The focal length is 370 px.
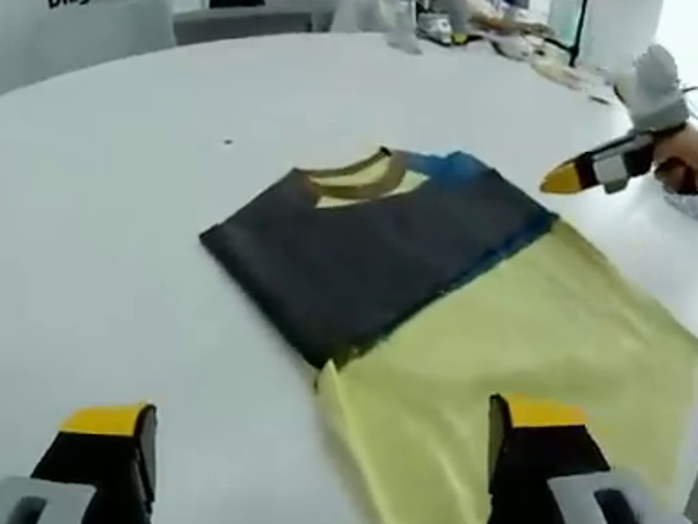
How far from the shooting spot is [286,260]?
0.899 feet

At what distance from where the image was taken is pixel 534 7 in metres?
3.309

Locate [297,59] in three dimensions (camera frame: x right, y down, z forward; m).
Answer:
(-0.105, -0.435, 0.715)

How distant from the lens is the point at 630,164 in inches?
10.41

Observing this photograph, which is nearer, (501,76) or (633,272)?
(633,272)

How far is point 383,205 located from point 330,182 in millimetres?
58

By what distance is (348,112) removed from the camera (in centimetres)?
51.6

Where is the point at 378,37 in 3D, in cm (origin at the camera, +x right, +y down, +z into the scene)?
(10.6, -69.6, 102.2)

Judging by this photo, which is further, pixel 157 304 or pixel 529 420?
pixel 157 304

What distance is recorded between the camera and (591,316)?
0.922ft

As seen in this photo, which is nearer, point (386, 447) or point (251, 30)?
point (386, 447)

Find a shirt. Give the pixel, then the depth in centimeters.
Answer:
(376, 246), 30.1 centimeters

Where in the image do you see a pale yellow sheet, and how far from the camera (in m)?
(515, 378), 0.230 m

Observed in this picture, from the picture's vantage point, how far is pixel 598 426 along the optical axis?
206 millimetres

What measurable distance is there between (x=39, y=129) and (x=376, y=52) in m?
0.789

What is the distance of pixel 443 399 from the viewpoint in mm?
215

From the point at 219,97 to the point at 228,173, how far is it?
9.03 inches

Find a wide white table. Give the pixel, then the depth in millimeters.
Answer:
[57,254], 247 millimeters

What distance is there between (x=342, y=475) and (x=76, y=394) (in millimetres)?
165

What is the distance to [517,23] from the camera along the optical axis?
5.524 feet
